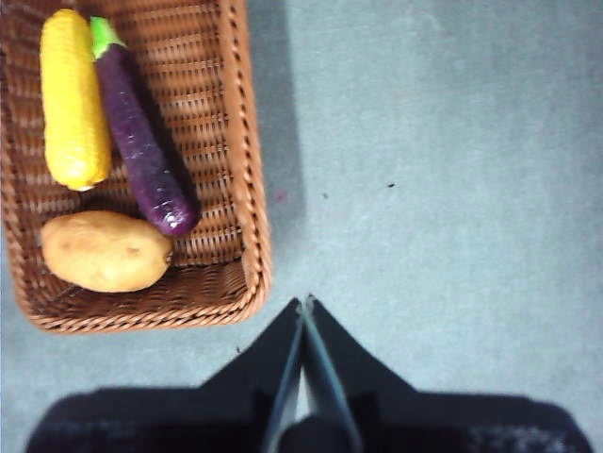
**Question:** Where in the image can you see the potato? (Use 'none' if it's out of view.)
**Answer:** (105, 250)

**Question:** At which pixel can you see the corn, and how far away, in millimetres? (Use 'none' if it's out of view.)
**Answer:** (72, 99), 299mm

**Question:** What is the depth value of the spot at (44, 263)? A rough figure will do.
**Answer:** ~312mm.

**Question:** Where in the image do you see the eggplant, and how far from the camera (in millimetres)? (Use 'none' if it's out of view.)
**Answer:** (141, 141), 301mm

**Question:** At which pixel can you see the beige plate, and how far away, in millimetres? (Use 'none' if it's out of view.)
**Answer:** none

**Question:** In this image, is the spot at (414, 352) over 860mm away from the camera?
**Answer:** No.

